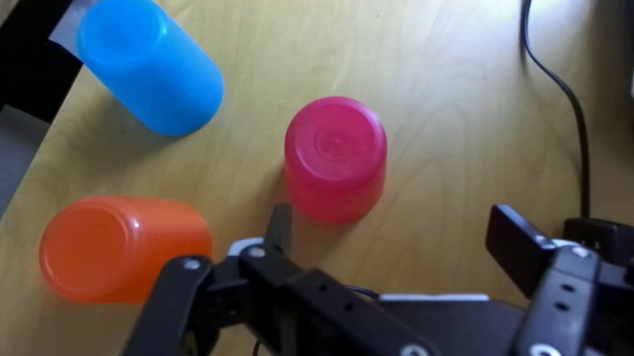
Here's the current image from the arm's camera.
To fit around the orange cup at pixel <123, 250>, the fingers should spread 5.9cm.
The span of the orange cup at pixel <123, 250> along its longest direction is 10.2cm.
